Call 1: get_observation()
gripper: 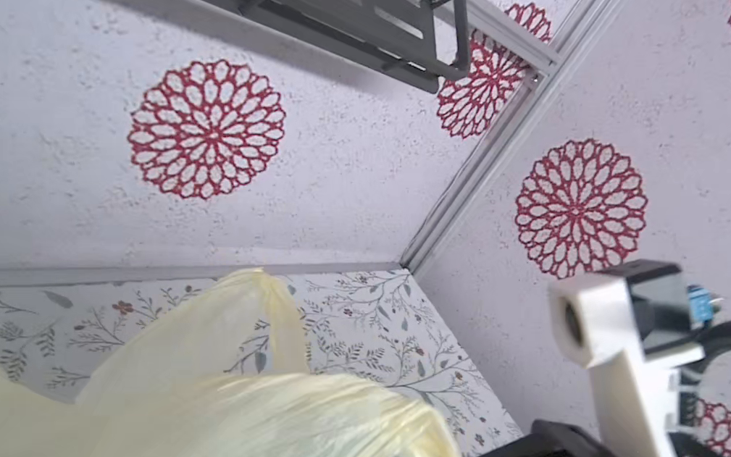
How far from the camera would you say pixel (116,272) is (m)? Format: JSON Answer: {"estimate_m": 0.577}
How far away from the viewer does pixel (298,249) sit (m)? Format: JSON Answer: {"estimate_m": 0.767}
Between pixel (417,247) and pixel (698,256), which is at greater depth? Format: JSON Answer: {"estimate": "pixel (417,247)"}
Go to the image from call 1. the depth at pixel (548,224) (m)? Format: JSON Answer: {"estimate_m": 0.778}
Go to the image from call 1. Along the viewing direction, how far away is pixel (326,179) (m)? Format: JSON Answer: {"estimate_m": 0.703}
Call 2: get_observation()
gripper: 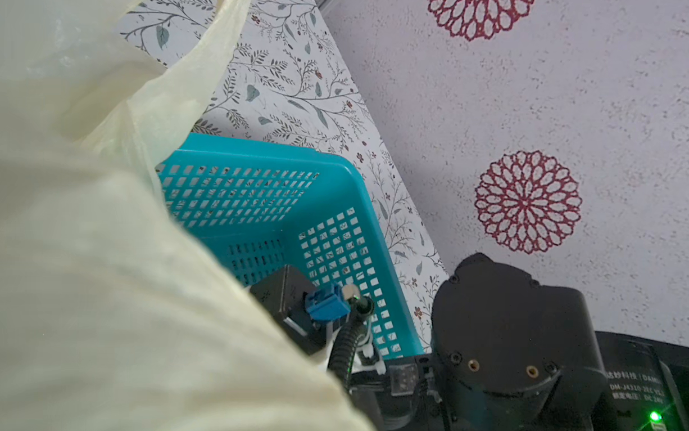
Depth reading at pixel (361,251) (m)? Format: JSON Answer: {"estimate_m": 0.410}
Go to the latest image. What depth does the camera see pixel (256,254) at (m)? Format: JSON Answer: {"estimate_m": 0.411}
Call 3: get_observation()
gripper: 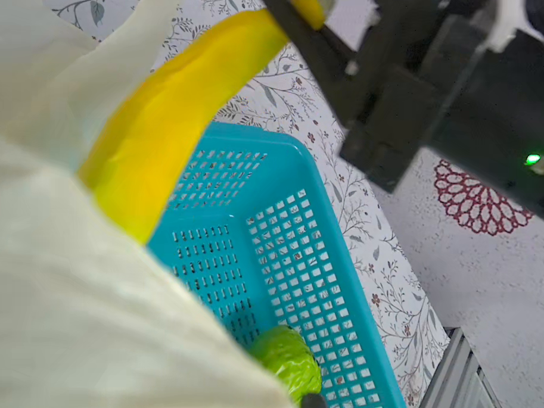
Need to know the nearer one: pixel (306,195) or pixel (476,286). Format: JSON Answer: {"estimate": "pixel (306,195)"}
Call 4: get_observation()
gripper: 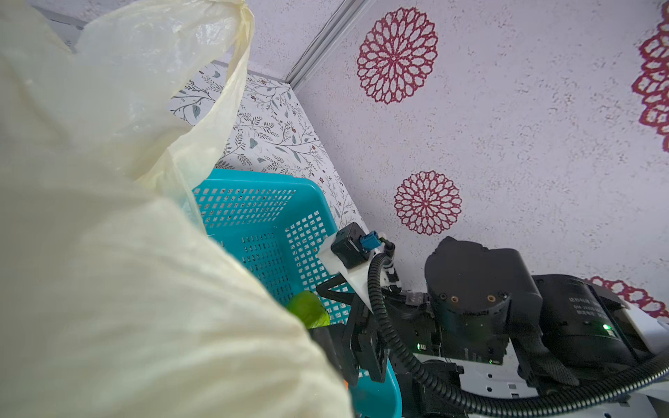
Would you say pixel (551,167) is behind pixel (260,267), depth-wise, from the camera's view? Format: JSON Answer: {"estimate": true}
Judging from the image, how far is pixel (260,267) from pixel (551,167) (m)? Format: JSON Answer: {"estimate_m": 0.630}
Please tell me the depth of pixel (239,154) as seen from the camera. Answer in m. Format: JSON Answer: {"estimate_m": 0.451}
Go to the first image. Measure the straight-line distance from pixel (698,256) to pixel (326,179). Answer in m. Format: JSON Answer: {"estimate_m": 0.522}
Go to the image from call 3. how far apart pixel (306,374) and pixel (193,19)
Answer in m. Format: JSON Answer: {"estimate_m": 0.430}
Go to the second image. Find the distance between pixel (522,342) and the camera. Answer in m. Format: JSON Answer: {"estimate_m": 0.154}
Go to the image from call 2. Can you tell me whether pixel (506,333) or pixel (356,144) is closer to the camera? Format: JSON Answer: {"estimate": "pixel (506,333)"}
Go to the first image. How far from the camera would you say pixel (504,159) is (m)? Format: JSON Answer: {"estimate_m": 0.831}
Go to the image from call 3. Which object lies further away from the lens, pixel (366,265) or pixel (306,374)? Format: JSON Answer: {"estimate": "pixel (366,265)"}
